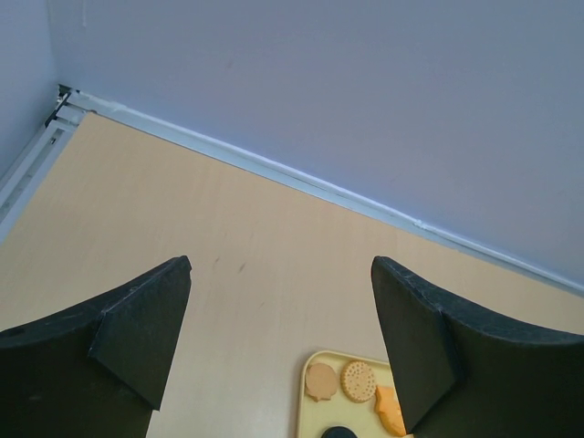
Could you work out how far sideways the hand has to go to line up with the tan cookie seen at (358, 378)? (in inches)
right: 3.4in

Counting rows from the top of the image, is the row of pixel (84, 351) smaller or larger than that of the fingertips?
larger

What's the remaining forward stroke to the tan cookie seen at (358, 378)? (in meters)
0.048m

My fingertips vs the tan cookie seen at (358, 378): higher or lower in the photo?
higher

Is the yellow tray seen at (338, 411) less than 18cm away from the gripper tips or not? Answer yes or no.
no

